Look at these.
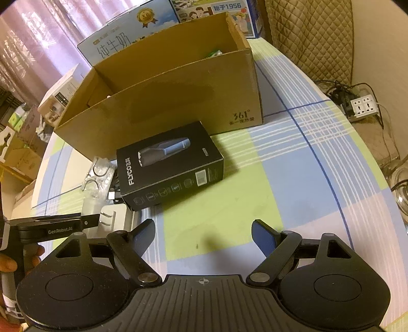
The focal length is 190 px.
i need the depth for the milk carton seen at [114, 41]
approximately 14.8 inches
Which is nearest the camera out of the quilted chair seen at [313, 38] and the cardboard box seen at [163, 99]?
the cardboard box
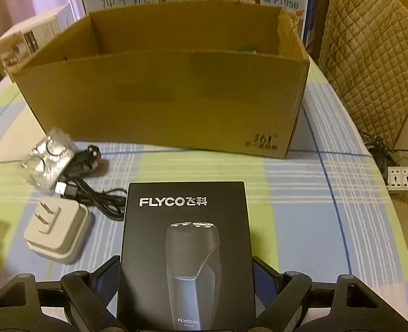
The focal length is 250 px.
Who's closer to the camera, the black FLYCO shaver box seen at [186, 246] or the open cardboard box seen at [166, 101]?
the black FLYCO shaver box
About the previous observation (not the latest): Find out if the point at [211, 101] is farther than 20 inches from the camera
no
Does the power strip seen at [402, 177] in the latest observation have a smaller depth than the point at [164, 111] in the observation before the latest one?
no
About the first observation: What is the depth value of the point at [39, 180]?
approximately 17.3 inches
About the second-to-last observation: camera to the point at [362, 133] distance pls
approximately 20.3 inches
